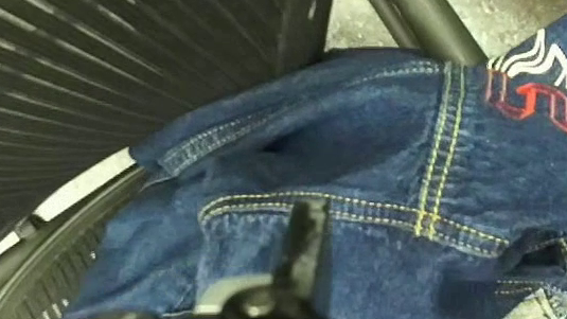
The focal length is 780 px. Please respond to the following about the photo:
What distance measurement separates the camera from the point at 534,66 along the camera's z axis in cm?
40.2

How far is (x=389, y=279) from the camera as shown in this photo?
1.084ft

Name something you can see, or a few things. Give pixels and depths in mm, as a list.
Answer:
- blue jean jacket [385,166]: 323 mm

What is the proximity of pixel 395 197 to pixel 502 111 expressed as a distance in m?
0.063

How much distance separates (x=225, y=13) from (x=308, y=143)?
0.265 ft

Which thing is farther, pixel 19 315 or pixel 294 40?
pixel 19 315

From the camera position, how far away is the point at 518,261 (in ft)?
1.160

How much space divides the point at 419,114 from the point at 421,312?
0.084 m

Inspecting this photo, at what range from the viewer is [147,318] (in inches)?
4.57

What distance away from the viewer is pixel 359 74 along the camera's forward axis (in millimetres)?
377

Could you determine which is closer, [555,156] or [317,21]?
[555,156]

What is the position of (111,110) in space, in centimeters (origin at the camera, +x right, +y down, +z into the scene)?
(-7.7, -2.3, 36.6)

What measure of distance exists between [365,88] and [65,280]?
18.69 inches

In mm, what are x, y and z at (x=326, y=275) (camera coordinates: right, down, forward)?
(9, 22, 149)

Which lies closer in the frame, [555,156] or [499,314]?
[555,156]

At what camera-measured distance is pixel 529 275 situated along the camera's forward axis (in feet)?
1.185

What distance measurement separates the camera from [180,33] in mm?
318

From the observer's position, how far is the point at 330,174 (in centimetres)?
34.3
